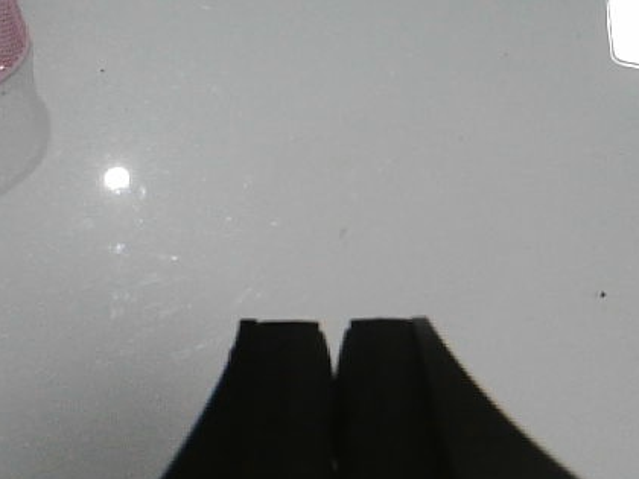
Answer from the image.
Query: I'm trying to figure out if point 508,435 or point 531,315 is closer to the camera. Which?
Result: Point 508,435
Query: Could you work out the distance between point 597,418 and point 140,15?
Result: 36.6 cm
Query: I want to know how far point 99,269 is from the camera.
Result: 40.0 cm
Query: how far away is point 597,418 from the camera in this shot
Result: 39.3 cm
Query: Depth to point 34,431, please.
Result: 36.0 cm
Query: I'd like the distance from the camera to point 140,15.
Result: 48.9 cm
